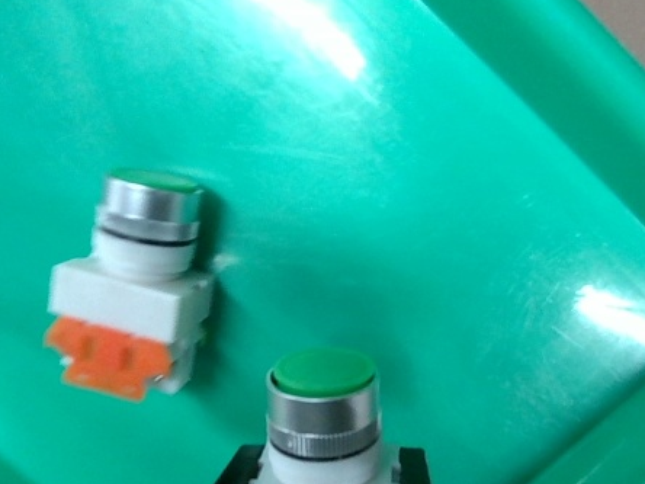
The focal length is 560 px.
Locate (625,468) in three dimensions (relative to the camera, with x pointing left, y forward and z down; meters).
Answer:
(-0.091, 0.157, 0.068)

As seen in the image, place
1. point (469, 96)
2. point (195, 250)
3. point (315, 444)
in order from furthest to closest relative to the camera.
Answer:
point (195, 250) > point (469, 96) > point (315, 444)

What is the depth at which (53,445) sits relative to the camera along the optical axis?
0.206 metres

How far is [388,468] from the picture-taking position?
140mm

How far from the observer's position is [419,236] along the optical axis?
6.79 inches

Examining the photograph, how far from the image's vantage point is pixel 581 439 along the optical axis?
17.3cm

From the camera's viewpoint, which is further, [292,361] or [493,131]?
[493,131]

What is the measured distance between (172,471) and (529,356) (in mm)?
131

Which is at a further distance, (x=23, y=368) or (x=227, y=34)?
(x=23, y=368)

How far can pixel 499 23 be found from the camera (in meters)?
0.147

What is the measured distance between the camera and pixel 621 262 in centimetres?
16.4

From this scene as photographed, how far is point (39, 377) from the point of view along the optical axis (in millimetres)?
202

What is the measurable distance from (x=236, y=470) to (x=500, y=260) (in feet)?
0.319

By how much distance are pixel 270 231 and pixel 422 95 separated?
0.202ft

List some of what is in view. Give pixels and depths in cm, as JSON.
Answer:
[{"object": "green-capped button", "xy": [323, 422], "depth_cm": 12.5}]

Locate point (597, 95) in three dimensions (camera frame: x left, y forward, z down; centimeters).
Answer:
(-6.9, 13.9, -3.7)

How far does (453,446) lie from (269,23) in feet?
0.474

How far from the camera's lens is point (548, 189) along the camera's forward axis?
6.47 inches
